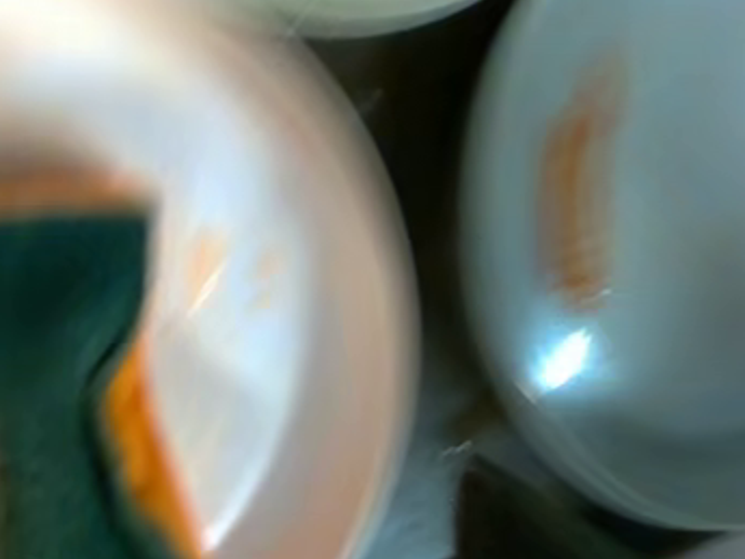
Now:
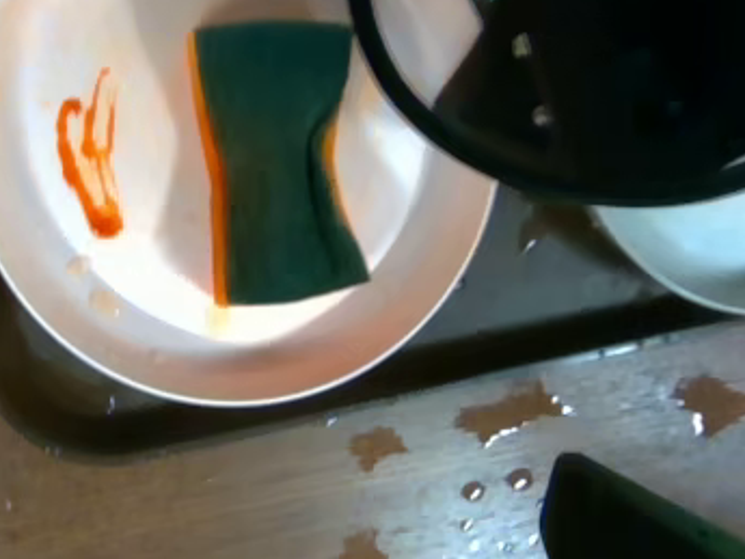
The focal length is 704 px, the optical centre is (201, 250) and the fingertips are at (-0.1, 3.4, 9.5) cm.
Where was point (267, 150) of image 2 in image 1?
[13, 426]
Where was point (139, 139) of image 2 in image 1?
out of view
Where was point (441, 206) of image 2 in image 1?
[326, 426]
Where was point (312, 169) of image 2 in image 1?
[93, 438]
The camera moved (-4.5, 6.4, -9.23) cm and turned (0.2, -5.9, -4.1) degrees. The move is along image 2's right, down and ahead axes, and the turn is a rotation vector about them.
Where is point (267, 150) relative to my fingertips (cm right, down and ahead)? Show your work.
Match in image 1: (13, 426)
Lens distortion: small
With the camera's turn undone = (13, 426) rotated by (-0.2, 5.9, 4.1) degrees = (77, 414)
Parallax in y = 414 - 150 = 264 px
Pixels from centre = 414 - 250 = 164 px
Depth = (focal length * move down - pixels from centre * move ahead) / parallax = (704 * 6.4 - 164 * (-9.23)) / 264 = (4505.6 - (-1513.72)) / 264 = 6019.32 / 264 = 22.8 cm
Right of the camera = (x - centre x) * depth / focal length = (267 - 201) * 22.8 / 704 = 2.1 cm
Down from the camera = (y - centre y) * depth / focal length = (150 - 250) * 22.8 / 704 = -3.2 cm
Offset = (right, down, depth) - fingertips = (2.1, -3.2, 22.8) - (-0.1, 3.4, 9.5) = (2.2, -6.6, 13.3) cm
Between the fingers? no
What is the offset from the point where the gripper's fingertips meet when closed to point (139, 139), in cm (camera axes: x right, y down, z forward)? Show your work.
Match in image 1: out of view, so can't triangulate
Estimated depth ~ 25.4 cm
Right of the camera = (x - centre x) * depth / focal length = (139 - 201) * 25.4 / 704 = -2.2 cm
Down from the camera = (y - centre y) * depth / focal length = (139 - 250) * 25.4 / 704 = -4.0 cm
Offset = (right, down, depth) - fingertips = (-2.2, -4.0, 25.4) - (-0.1, 3.4, 9.5) = (-2.1, -7.4, 15.9) cm
Between the fingers? no
